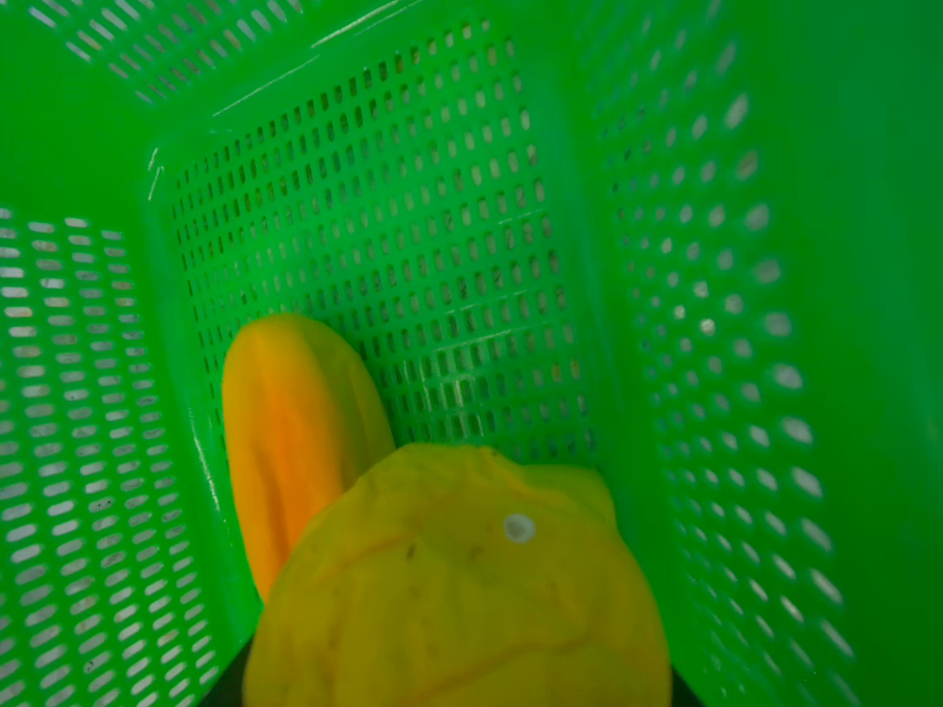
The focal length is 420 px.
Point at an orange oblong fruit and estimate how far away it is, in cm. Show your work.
Position in the image: (298, 418)
Edges: (229, 467), (390, 430)
Span in the image = sqrt((390 - 229)^2 + (467 - 430)^2) = 165 px
Physical span ≈ 5.4 cm
Distance from the camera = focal length * physical span / span in the image = 420 * 5.4 / 165 = 13.7 cm
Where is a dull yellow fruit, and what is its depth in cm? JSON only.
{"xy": [454, 600], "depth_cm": 6.2}
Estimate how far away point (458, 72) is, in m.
0.150
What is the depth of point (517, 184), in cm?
14.6
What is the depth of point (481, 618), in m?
0.061
